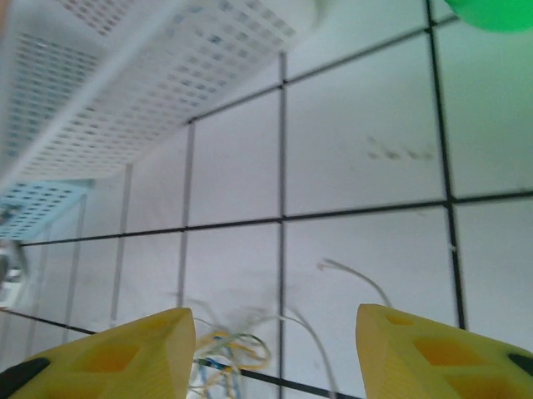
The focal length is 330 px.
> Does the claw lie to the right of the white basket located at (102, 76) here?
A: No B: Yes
B
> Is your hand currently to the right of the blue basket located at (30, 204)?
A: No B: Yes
B
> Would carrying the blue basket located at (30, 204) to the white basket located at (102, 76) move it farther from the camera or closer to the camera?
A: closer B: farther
A
